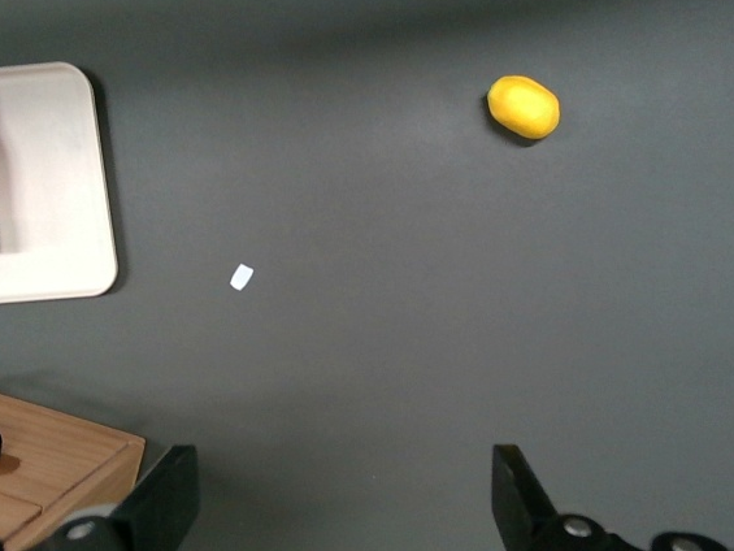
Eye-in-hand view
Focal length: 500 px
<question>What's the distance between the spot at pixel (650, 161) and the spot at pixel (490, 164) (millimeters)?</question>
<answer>182</answer>
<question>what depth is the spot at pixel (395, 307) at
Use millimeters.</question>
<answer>589</answer>
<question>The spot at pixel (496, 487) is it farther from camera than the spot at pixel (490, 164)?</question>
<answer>No.</answer>
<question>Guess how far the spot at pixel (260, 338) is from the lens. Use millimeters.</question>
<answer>596</answer>
